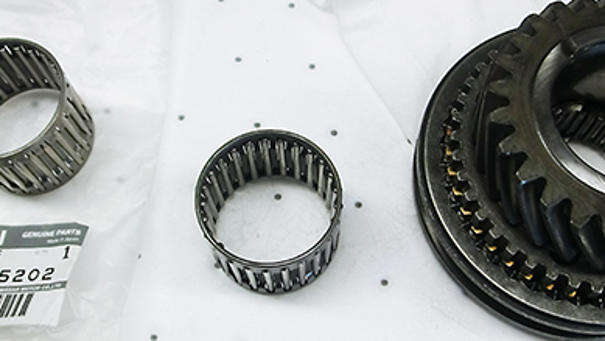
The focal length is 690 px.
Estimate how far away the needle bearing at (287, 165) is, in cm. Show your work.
Opposite edges: (268, 129), (268, 294)
Real span ≈ 5.0 cm
Apparent span = 294 - 129 = 165 px
Distance from the camera = focal length × real span / apparent span = 690 × 5.0 / 165 = 20.9 cm
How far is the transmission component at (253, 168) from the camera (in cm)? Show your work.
Opposite edges: (268, 129), (268, 294)
Real span ≈ 5.0 cm
Apparent span = 294 - 129 = 165 px
Distance from the camera = focal length × real span / apparent span = 690 × 5.0 / 165 = 20.9 cm
